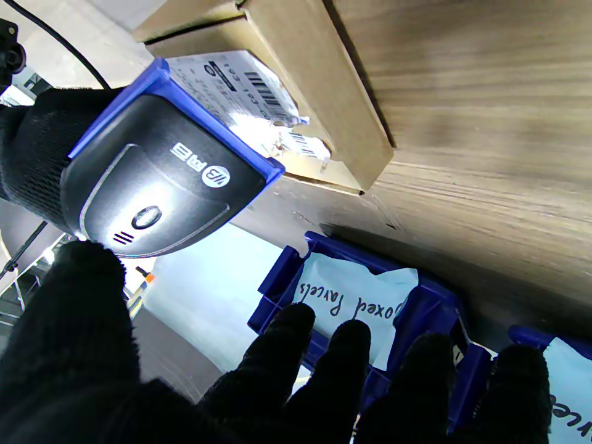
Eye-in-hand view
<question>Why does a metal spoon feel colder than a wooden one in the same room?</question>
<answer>Metal conducts heat away from your hand faster than wood does, so it feels colder at the same temperature.</answer>
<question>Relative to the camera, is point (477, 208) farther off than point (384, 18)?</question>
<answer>Yes.</answer>
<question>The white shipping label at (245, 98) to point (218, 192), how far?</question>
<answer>About 5.2 centimeters.</answer>
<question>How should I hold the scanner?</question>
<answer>Grip it firmly by its handle and keep its light pointed away from anyone's eyes.</answer>
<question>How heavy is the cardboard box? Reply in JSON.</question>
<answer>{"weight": null, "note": "can't tell from the photo"}</answer>
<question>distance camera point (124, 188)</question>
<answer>About 13.9 centimeters.</answer>
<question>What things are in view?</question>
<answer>There is a black and blue handheld scanner, a cardboard box with labels, blue bins with handwritten labels, a wooden surface, a black cable and black-gloved fingers.</answer>
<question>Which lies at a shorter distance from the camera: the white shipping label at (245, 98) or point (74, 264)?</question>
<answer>Point (74, 264).</answer>
